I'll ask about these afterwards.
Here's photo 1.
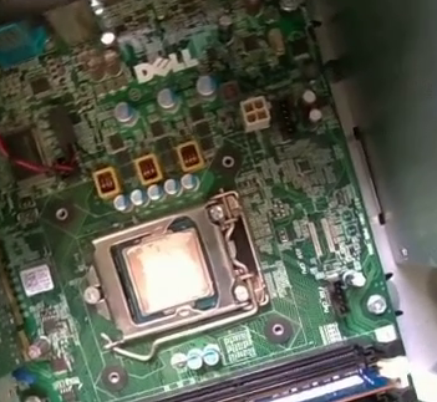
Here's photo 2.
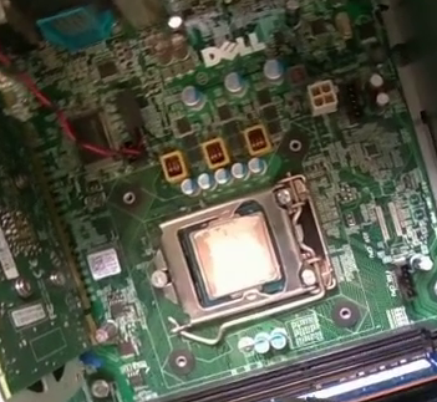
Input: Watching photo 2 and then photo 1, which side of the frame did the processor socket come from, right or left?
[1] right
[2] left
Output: [1]
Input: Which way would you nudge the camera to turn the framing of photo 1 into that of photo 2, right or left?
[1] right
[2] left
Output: [2]
